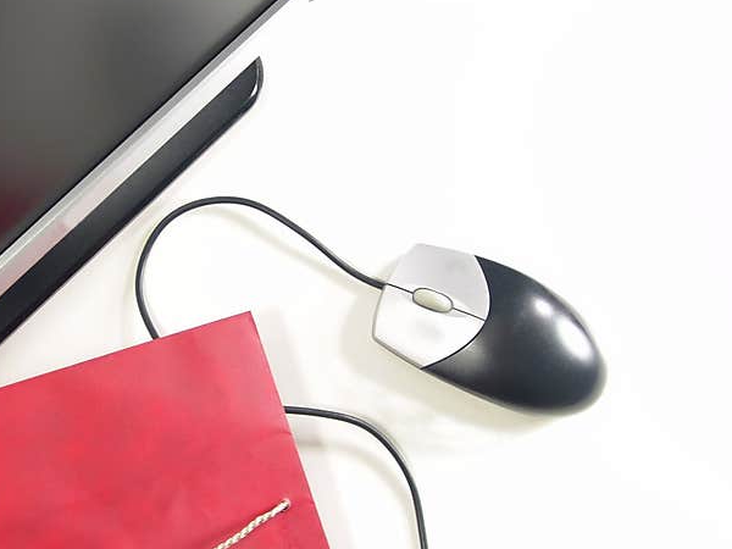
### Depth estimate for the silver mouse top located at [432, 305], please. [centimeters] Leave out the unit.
51.2

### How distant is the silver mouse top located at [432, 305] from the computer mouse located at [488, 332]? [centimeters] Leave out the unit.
2.9

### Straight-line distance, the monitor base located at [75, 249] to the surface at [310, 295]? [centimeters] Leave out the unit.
12.1

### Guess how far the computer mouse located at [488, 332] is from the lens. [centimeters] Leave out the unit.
50.6

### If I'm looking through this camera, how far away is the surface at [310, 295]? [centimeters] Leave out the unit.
54.0

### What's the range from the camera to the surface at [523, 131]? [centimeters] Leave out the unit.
55.9

